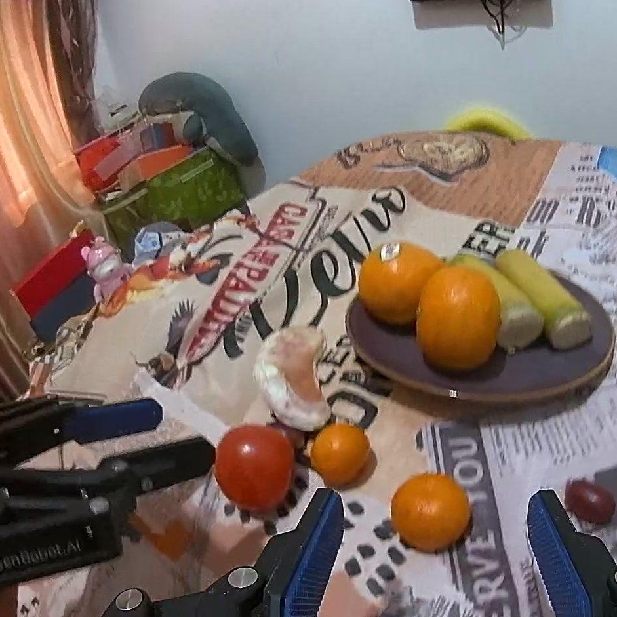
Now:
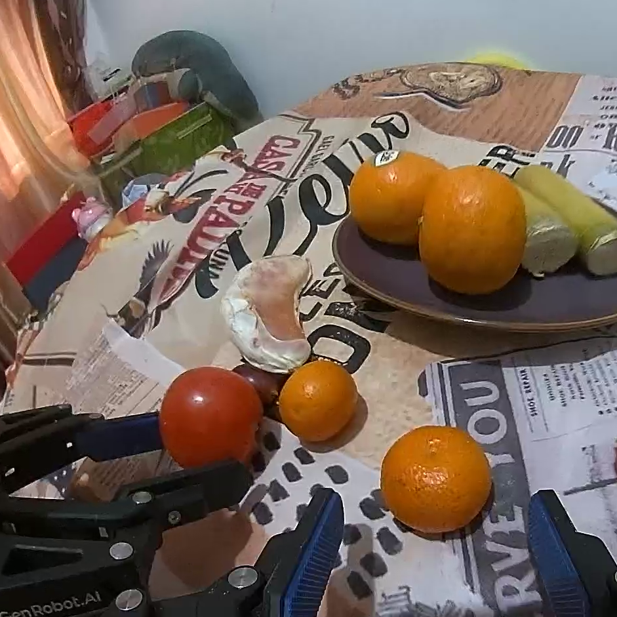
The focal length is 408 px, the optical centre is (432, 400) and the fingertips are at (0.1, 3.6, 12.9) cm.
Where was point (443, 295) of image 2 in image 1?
[435, 371]
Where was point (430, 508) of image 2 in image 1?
[427, 530]
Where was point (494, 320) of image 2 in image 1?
[474, 393]
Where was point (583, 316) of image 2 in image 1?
[545, 385]
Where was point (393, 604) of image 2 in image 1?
[400, 599]
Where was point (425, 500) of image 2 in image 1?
[424, 524]
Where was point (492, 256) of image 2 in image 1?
[472, 344]
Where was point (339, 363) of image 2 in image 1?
[354, 423]
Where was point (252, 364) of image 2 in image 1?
[284, 422]
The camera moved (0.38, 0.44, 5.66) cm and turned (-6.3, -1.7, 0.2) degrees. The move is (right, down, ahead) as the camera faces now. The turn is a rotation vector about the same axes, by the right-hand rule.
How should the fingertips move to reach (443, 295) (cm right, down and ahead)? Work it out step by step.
In image 1: (435, 371)
Lens distortion: too large to triangulate
Depth by eye ≈ 19.6 cm
Right of the camera ≈ 0.5 cm
Down from the camera ≈ -5.2 cm
Offset = (right, down, depth) − fingertips = (0.5, -5.2, 19.6) − (0.1, 3.6, 12.9) = (0.4, -8.8, 6.7) cm
Between the fingers? no
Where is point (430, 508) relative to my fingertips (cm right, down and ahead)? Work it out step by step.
In image 1: (427, 530)
Lens distortion: too large to triangulate
Depth by eye ≈ 12.5 cm
Right of the camera = (x − centre x) × depth / focal length = (430 − 432) × 12.5 / 408 = -0.1 cm
Down from the camera = (y − centre y) × depth / focal length = (508 − 400) × 12.5 / 408 = 3.3 cm
Offset = (right, down, depth) − fingertips = (-0.1, 3.3, 12.5) − (0.1, 3.6, 12.9) = (-0.2, -0.3, -0.4) cm
Between the fingers? yes
